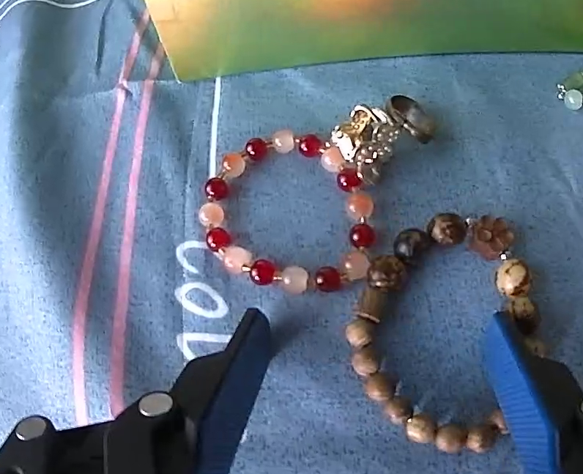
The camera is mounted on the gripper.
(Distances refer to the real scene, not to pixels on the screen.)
Straight-line distance, the spot at 302,214 to the spot at 567,395: 98 mm.
Of the spot at 567,395 and the spot at 385,400, the lower depth value goes to the spot at 567,395.
As for the spot at 302,214 and the spot at 31,19, the farther away is the spot at 31,19.
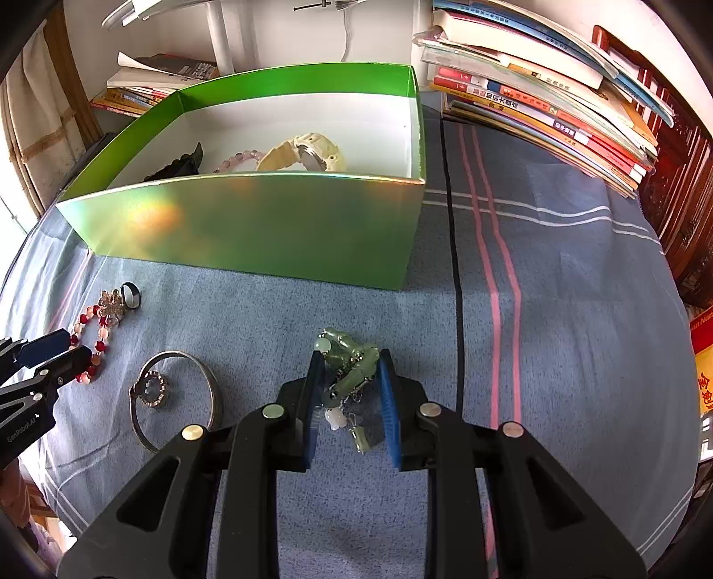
Straight-line distance, the spot at 264,207 to the spot at 344,183: 38 mm.
Of the spot at 186,81 and the spot at 264,207, the lower depth value goes to the spot at 264,207.
As for the spot at 344,183 and the spot at 444,345, the farther away is the spot at 444,345.
